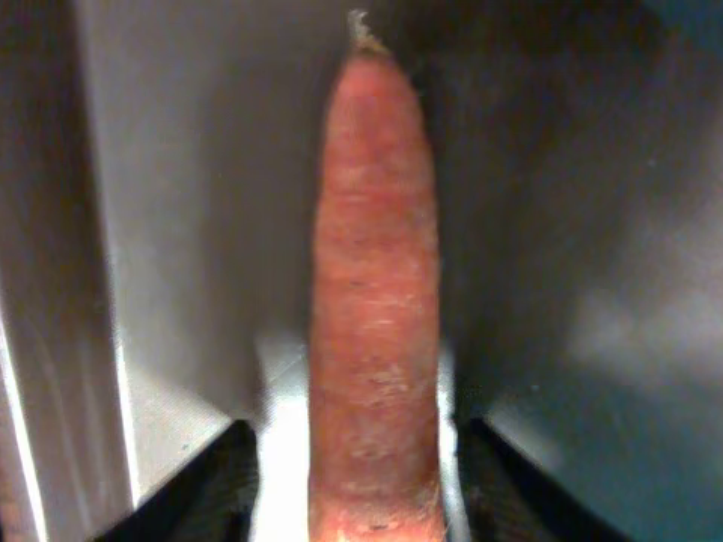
The estimated depth of the carrot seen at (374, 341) from the camera is 7 centimetres.
